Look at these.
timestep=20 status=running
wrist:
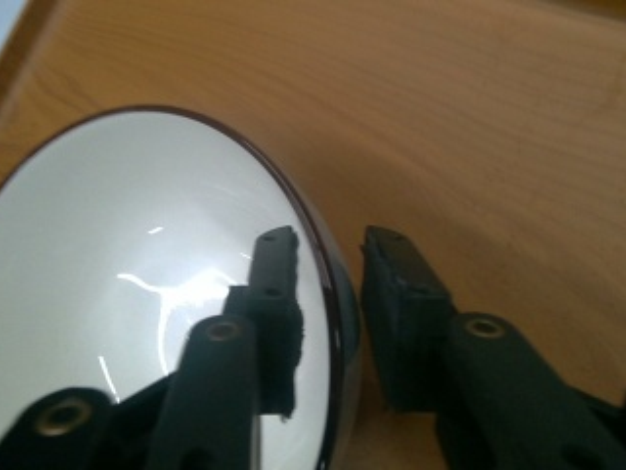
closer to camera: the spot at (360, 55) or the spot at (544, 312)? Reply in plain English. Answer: Pretty sure it's the spot at (544, 312).
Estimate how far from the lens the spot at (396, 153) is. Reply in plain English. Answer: That's 5.6 inches.
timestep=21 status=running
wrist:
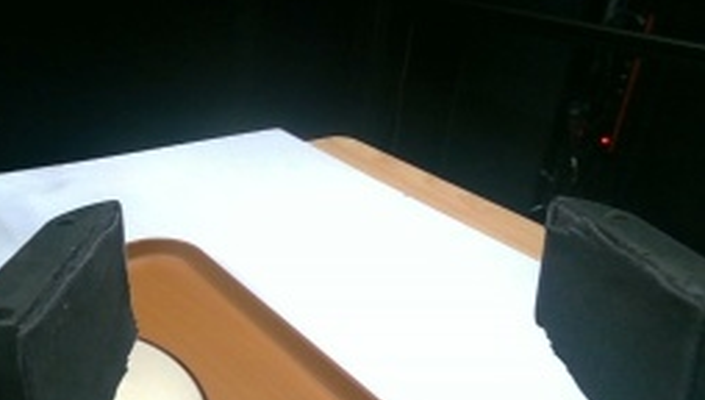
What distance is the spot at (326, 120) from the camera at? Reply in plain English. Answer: That's 64.0 inches.
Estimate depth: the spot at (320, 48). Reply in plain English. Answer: I'd estimate 60.1 inches.
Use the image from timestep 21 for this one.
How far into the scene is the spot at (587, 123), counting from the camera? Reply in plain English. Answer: Approximately 78.0 inches.
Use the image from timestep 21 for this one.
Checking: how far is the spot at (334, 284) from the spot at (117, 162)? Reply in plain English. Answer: About 10.5 inches apart.
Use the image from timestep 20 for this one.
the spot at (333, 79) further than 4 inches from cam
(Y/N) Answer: Y.
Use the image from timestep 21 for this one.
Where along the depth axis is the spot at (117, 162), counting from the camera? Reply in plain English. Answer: Close to 21.7 inches.
